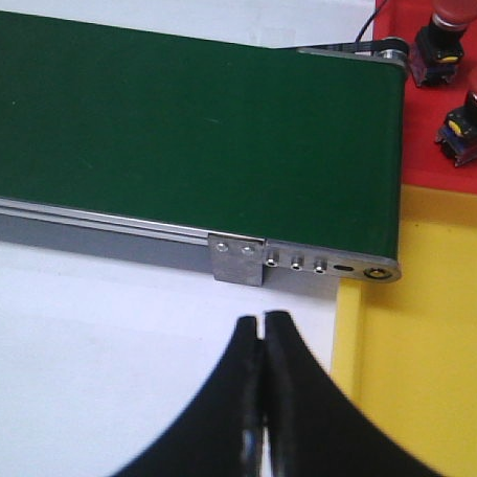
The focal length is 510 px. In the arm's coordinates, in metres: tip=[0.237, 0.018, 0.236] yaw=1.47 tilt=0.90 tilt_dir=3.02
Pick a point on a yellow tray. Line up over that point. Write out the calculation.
Yellow tray: at (468, 357)
Going straight down, the gripper lands at: (264, 463)
Offset right in the image ≈ 0.133 m
Offset up in the image ≈ 0.061 m
Image right, in the arm's axes = (cos(yaw), sin(yaw)) = (cos(1.47), sin(1.47)) = (0.101, 0.995)
Image up, in the arm's axes = (-sin(yaw), cos(yaw)) = (-0.995, 0.101)
Move = offset right × image right + offset up × image up = 0.133 × (0.101, 0.995) + 0.061 × (-0.995, 0.101) = (-0.047, 0.138) m
Goal = tip + move = (0.237, 0.018) + (-0.047, 0.138) = (0.190, 0.156) m
Length of the move = √((-0.047)² + 0.138²) = 0.146 m
Lined up to begin with (within 0.02 m)? 0.146 ≥ 0.02, so no
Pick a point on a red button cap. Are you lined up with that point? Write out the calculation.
Red button cap: at (456, 3)
Going straight down, the gripper lands at: (264, 463)
Offset right in the image ≈ 0.147 m
Offset up in the image ≈ 0.299 m
Image right, in the arm's axes = (cos(yaw), sin(yaw)) = (cos(1.47), sin(1.47)) = (0.101, 0.995)
Image up, in the arm's axes = (-sin(yaw), cos(yaw)) = (-0.995, 0.101)
Move = offset right × image right + offset up × image up = 0.147 × (0.101, 0.995) + 0.299 × (-0.995, 0.101) = (-0.283, 0.176) m
Goal = tip + move = (0.237, 0.018) + (-0.283, 0.176) = (-0.046, 0.194) m
Length of the move = √((-0.283)² + 0.176²) = 0.333 m
Lined up (within 0.02 m)? 0.333 ≥ 0.02, so no
